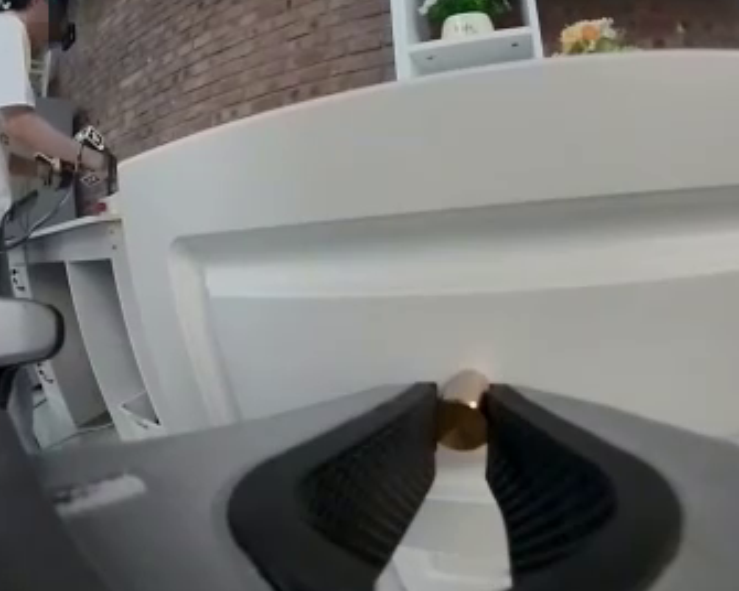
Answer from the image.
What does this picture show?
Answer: A gripper with black ridged fingers closes around a small copper-coloured knob on a white panel, with a person, a brick wall and plants in the background.
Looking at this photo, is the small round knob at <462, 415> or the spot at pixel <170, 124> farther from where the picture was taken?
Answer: My answer is the spot at pixel <170, 124>.
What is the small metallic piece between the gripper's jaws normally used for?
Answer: It is a knob, used for pulling a drawer or door open.
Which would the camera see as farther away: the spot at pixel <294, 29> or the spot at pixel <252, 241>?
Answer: I think the spot at pixel <294, 29>.
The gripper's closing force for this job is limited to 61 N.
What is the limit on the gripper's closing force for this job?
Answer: 61 N
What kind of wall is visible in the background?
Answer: A brick wall
